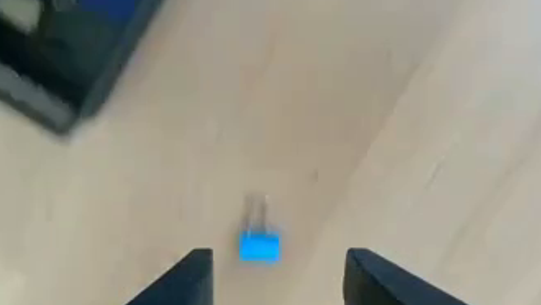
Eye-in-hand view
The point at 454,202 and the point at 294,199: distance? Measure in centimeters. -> I get 6.3 cm.
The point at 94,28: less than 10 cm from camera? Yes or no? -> No
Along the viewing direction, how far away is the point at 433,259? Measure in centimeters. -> The depth is 22.0 cm.
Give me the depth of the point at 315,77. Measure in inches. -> Around 7.8 in.
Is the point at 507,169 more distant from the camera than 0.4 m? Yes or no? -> No
